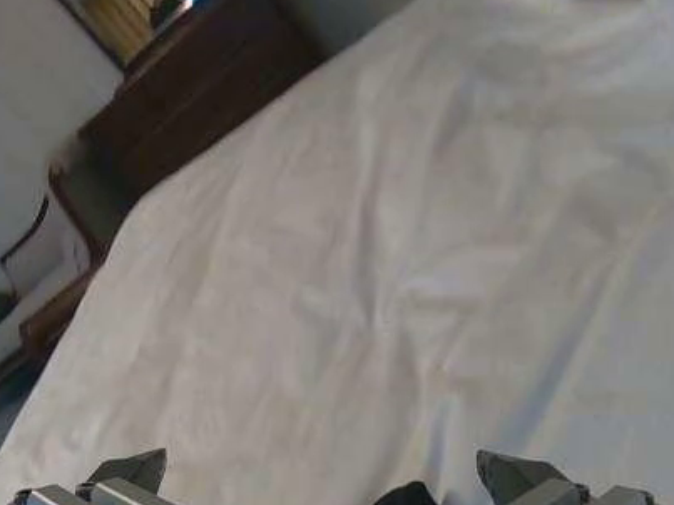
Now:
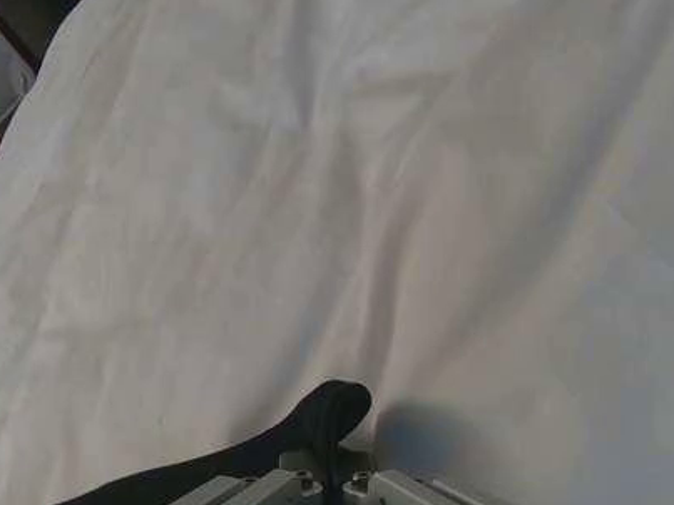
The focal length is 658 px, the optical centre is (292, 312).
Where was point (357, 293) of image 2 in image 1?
[420, 441]
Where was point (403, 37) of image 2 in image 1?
[442, 273]
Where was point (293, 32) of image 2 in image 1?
[358, 256]
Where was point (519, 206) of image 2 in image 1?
[521, 391]
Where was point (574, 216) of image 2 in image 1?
[552, 399]
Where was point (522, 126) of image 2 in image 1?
[522, 343]
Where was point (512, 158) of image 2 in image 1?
[516, 362]
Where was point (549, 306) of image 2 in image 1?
[540, 449]
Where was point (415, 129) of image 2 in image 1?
[454, 337]
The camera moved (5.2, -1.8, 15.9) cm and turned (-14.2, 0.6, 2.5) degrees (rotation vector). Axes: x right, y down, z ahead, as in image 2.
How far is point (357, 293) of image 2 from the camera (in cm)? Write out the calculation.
Same point in image 1: (420, 441)
Lens distortion: small
Without the rotation = (420, 441) rotated by (14.2, -0.6, -2.5) degrees = (413, 271)
Disparity in x = 413 - 357 = 56 px
Pixels from centre = 413 - 292 = 121 px
Depth = (focal length * move right - pixels from centre * move ahead) / disparity = (658 * 5.2 - 121 * 15.9) / 56 = (3421.6 - 1923.9) / 56 = 1497.7 / 56 = 26.7 cm
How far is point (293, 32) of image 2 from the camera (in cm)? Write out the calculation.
Same point in image 1: (358, 256)
Lens distortion: small
Without the rotation = (358, 256) rotated by (14.2, -0.6, -2.5) degrees = (348, 82)
Disparity in x = 348 - 293 = 55 px
Pixels from centre = 348 - 292 = 56 px
Depth = (focal length * move right - pixels from centre * move ahead) / disparity = (658 * 5.2 - 56 * 15.9) / 55 = (3421.6 - 890.4) / 55 = 2531.2 / 55 = 46.0 cm
